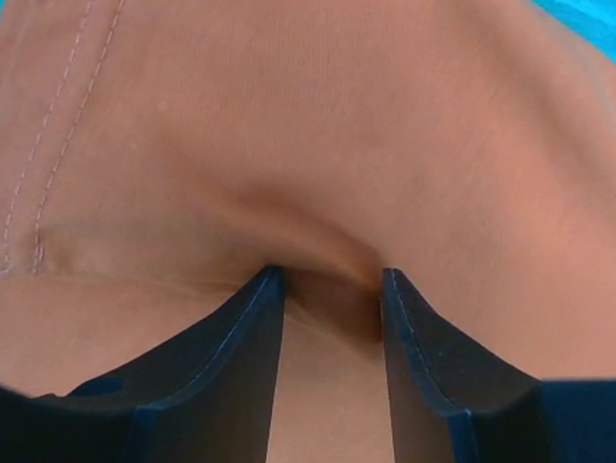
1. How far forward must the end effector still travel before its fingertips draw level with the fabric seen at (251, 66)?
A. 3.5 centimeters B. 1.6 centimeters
A
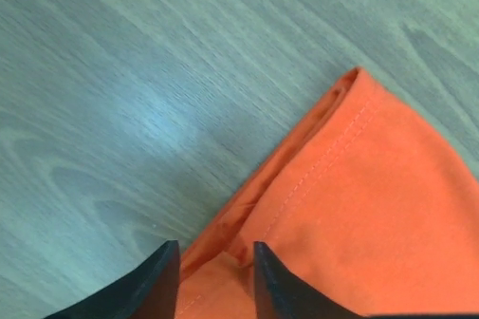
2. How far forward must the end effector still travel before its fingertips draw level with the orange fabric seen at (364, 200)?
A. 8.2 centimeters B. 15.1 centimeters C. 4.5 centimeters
C
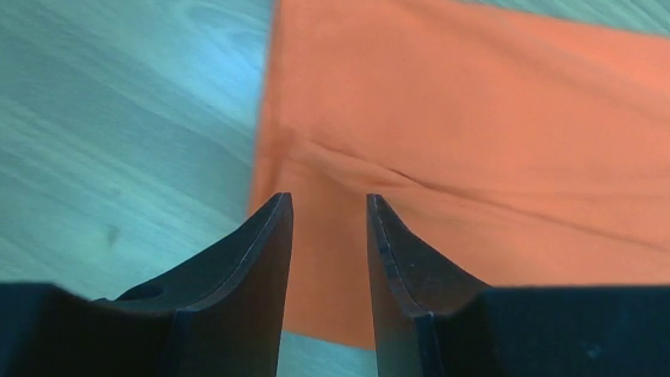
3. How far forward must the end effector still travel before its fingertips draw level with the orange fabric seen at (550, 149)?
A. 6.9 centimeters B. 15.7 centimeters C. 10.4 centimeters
C
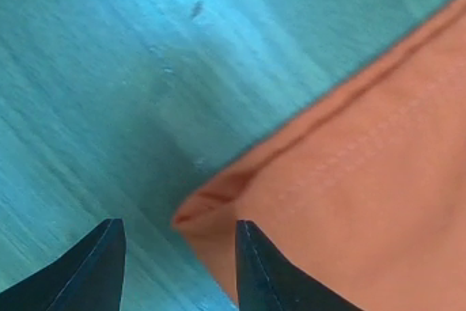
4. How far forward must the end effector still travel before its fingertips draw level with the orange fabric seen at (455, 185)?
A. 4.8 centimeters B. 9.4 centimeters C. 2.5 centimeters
C
